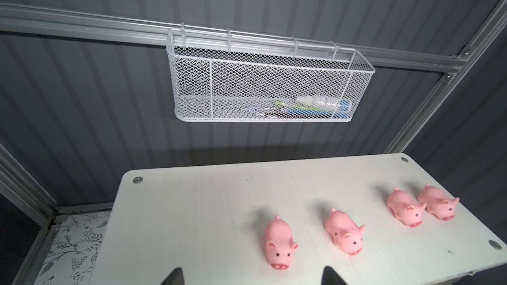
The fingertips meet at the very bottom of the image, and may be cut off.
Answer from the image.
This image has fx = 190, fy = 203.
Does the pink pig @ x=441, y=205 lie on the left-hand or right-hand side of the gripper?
right

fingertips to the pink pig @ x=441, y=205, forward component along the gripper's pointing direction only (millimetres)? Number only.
152

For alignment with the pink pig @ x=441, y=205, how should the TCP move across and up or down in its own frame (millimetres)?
right 267 and down 73

